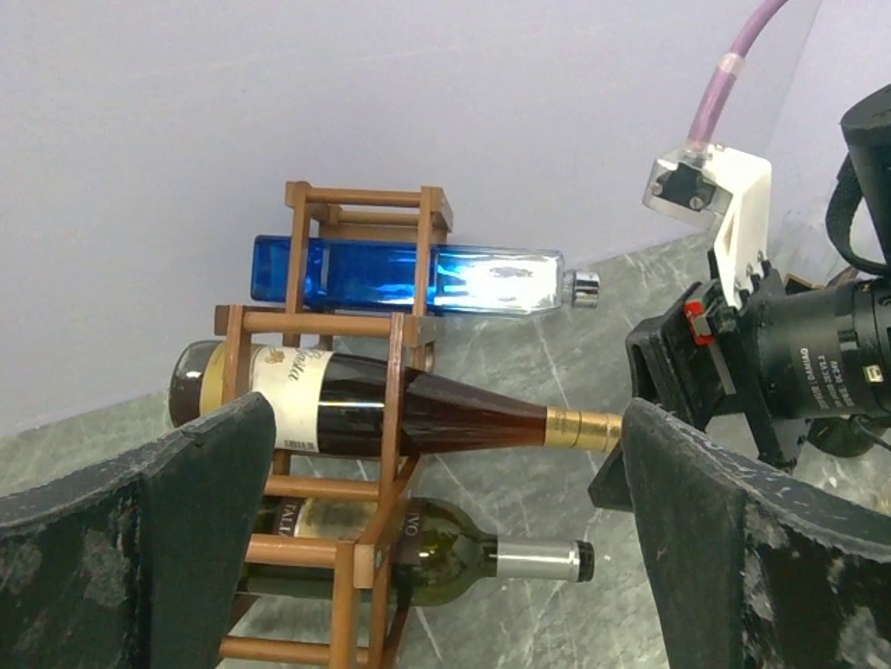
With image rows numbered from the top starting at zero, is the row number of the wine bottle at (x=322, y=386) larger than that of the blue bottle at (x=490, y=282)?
Yes

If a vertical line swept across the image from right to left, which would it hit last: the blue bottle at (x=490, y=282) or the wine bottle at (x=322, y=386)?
The wine bottle

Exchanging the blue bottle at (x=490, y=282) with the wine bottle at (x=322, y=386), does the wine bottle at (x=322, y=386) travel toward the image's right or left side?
Right

